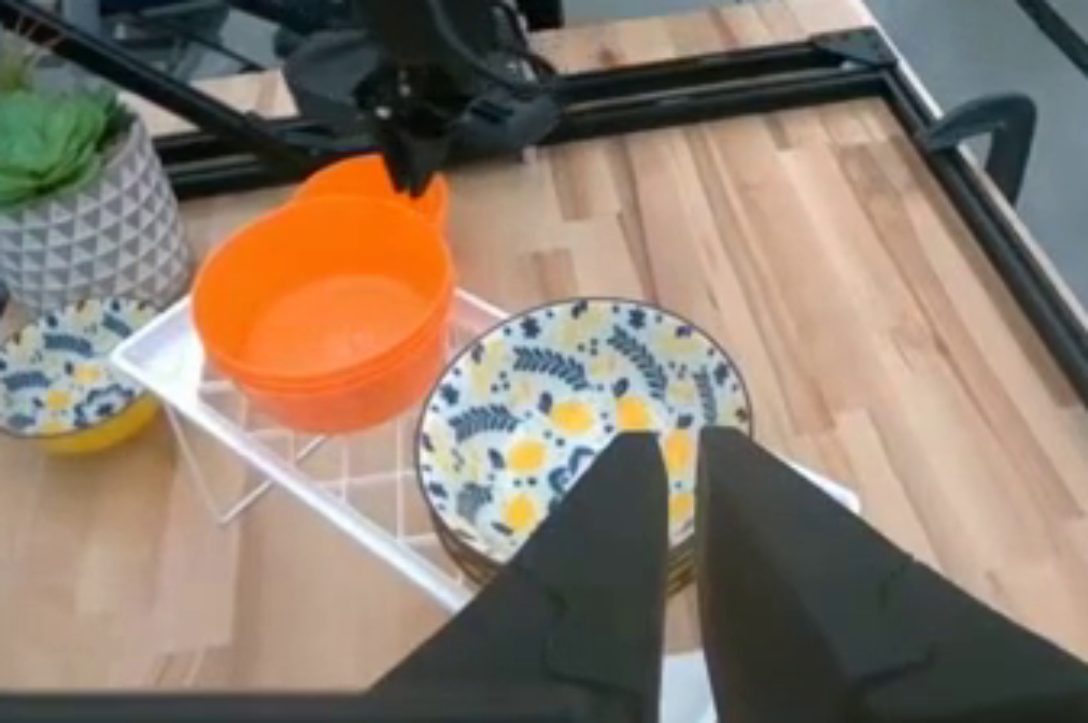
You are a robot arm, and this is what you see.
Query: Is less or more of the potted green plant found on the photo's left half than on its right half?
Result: more
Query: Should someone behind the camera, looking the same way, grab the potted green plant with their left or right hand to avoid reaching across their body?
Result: left
